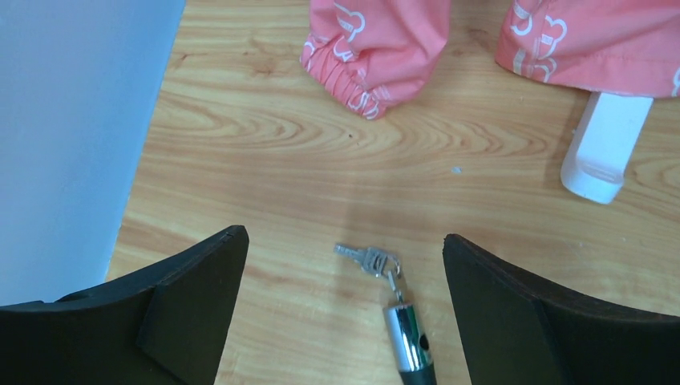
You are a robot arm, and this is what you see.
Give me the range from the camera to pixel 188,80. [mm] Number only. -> 330
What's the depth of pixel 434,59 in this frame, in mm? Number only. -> 192
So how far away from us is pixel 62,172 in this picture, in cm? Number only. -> 29.8
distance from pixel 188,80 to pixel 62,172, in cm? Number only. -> 13.6
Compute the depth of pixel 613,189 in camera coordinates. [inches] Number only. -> 7.9
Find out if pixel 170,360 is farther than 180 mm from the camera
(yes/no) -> no
